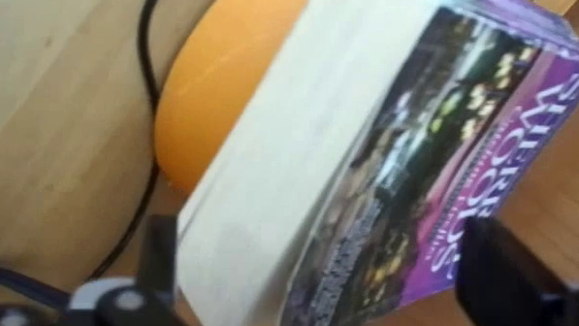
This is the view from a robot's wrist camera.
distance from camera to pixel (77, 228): 10.0 inches
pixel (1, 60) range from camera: 7.1 inches
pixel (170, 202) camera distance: 11.3 inches
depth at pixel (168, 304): 4.8 inches
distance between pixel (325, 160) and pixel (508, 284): 1.9 inches
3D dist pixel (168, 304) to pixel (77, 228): 5.7 inches
